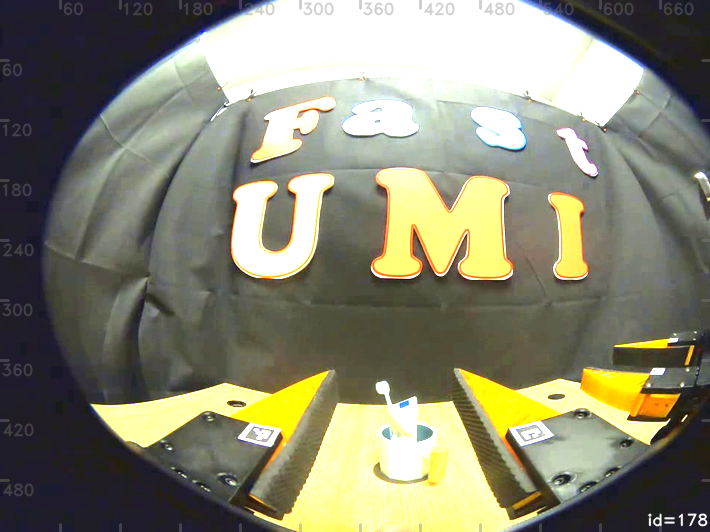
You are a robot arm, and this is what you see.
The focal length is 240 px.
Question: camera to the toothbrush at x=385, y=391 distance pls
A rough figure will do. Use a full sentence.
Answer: Looking through the camera, the toothbrush at x=385, y=391 is about 30 centimetres away.

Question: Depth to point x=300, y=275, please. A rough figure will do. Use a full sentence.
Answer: The distance from the camera to point x=300, y=275 is 58 centimetres.

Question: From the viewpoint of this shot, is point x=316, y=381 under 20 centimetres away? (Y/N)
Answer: Y

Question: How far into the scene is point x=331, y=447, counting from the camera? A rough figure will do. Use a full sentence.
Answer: The estimated depth of point x=331, y=447 from the camera is 33 centimetres.

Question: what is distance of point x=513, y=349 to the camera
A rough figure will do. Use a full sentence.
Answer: Point x=513, y=349 lies at roughly 51 centimetres from the camera.

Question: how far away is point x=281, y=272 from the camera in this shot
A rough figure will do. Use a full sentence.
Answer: Along the camera's viewing axis, point x=281, y=272 is 58 centimetres out.

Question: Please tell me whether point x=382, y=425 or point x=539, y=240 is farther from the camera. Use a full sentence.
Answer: Between point x=382, y=425 and point x=539, y=240, the more distant from the lens is point x=539, y=240.

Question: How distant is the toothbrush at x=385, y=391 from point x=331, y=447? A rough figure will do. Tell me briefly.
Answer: Straight-line distance, point x=331, y=447 to the toothbrush at x=385, y=391: 22 centimetres.

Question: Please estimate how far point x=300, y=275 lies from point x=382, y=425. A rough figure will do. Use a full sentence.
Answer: The distance from point x=300, y=275 to point x=382, y=425 is 46 centimetres.

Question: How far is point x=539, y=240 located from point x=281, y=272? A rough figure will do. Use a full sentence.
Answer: Taking depth into account, point x=539, y=240 and point x=281, y=272 are 72 centimetres apart.

